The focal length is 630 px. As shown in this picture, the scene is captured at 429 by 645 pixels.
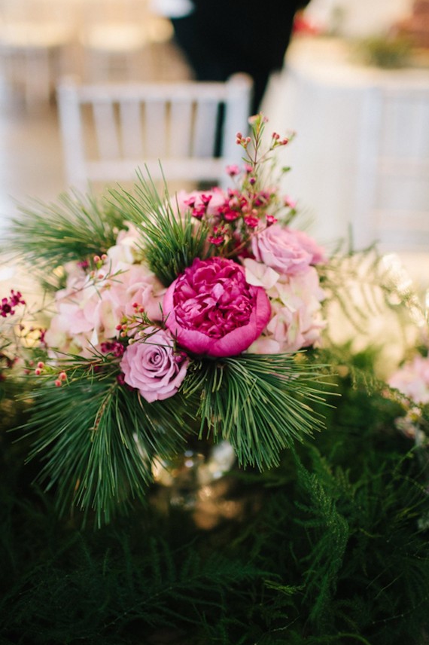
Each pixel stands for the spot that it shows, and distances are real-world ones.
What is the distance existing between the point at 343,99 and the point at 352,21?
77.4 inches

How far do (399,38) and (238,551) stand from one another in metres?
2.36

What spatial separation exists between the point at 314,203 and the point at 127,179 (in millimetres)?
712

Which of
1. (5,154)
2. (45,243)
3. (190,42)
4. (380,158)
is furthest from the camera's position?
(5,154)

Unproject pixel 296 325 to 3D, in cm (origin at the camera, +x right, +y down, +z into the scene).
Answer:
(8, 0, 59)

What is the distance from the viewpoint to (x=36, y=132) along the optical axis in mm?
4941

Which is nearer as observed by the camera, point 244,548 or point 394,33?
point 244,548

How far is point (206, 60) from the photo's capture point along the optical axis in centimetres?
295

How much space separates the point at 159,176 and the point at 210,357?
7.29 feet

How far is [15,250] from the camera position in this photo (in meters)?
0.72

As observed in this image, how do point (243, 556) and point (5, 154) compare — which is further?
point (5, 154)

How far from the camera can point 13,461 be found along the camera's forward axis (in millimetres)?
698

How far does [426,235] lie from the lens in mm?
1879

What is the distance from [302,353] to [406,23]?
7.72ft

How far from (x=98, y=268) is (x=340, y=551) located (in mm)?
334

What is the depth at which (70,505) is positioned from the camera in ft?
2.20

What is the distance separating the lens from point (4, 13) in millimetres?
5617

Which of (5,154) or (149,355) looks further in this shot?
(5,154)

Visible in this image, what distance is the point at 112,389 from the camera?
1.86ft

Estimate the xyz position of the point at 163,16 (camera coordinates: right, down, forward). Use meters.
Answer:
(-0.45, -2.68, 5.60)

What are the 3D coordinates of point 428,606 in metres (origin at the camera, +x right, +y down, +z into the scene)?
(0.19, 0.26, 0.56)

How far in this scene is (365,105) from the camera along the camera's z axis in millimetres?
1724

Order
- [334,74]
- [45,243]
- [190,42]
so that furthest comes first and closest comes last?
[190,42] → [334,74] → [45,243]
